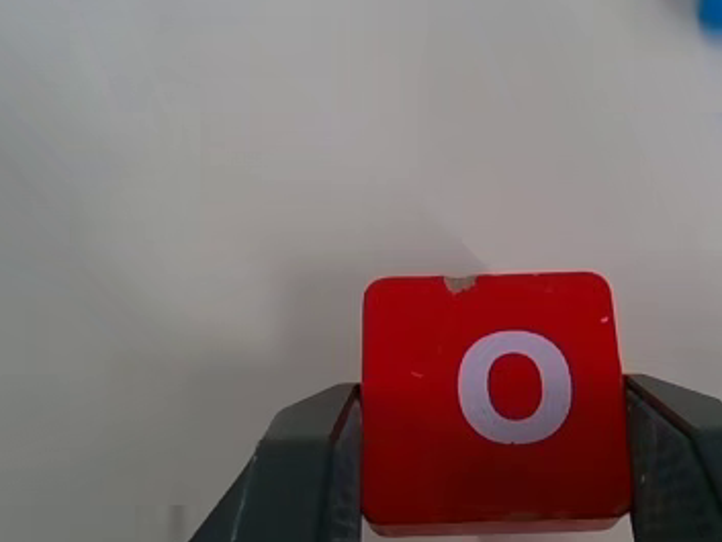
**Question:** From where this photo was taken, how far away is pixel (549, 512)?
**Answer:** 9.0 cm

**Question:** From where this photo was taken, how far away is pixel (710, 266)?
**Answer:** 12.9 cm

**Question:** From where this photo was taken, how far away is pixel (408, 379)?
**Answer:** 9.8 cm

